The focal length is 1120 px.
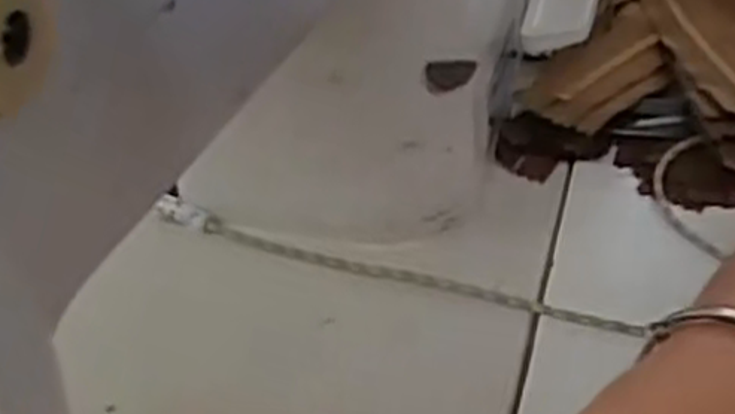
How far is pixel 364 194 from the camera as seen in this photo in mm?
394

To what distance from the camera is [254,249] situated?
1.336 feet

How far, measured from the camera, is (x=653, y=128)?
439mm

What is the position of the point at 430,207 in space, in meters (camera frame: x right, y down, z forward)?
(0.022, 0.000, 0.400)

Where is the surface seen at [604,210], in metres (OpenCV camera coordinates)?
(0.088, 0.001, 0.417)

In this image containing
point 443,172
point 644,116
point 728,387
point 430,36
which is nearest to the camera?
point 728,387

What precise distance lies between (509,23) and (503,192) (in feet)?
0.251

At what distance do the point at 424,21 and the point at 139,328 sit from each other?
13.6cm

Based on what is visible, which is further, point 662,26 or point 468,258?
point 662,26

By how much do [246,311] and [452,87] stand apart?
101 mm

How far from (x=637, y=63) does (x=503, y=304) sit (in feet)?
0.480

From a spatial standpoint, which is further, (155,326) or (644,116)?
(644,116)

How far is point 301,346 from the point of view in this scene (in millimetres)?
367

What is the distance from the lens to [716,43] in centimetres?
46.9

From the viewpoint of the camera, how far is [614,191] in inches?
16.91

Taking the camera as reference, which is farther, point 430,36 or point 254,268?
point 254,268

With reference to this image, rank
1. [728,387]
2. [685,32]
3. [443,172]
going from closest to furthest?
[728,387]
[443,172]
[685,32]

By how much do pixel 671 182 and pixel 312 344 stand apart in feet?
0.505

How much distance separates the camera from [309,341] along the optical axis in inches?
14.54

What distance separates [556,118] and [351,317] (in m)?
0.118

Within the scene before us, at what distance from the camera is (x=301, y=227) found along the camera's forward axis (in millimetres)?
404

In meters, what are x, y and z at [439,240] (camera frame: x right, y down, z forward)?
(0.026, 0.012, 0.402)

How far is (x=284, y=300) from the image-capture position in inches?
15.00
